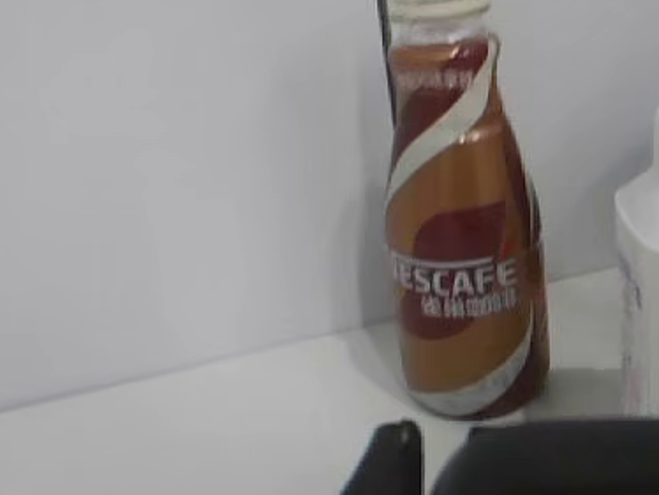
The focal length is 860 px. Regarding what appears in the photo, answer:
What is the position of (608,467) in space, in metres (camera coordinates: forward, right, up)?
(0.075, 0.025, -0.020)

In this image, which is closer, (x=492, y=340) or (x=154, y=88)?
(x=492, y=340)

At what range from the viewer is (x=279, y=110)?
34.8 cm

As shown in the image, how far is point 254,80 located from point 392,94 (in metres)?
0.06

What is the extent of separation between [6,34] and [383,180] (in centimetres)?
15.0

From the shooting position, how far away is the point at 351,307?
0.39 m

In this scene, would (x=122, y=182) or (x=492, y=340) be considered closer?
(x=492, y=340)

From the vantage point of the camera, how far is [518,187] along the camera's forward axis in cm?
28.8

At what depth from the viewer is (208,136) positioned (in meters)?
0.35

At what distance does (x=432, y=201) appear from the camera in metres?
0.28

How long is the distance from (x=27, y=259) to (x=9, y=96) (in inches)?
2.50

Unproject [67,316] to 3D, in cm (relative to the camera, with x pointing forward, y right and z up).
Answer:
(36.2, -10.4, -2.8)

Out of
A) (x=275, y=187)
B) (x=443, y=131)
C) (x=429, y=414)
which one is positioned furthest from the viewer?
(x=275, y=187)

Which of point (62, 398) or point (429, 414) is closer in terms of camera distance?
point (429, 414)

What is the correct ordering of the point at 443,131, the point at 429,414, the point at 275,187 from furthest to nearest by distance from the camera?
the point at 275,187 > the point at 429,414 > the point at 443,131

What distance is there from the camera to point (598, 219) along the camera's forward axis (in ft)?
1.31

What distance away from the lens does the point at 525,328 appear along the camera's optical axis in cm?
29.8

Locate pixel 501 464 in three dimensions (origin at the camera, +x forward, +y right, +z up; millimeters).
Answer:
(80, 16, -20)

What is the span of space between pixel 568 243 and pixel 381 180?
9.9 centimetres

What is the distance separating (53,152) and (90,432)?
0.11m

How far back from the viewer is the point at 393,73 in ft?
0.95

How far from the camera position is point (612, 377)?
12.67 inches

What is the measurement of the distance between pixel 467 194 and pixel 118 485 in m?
0.16
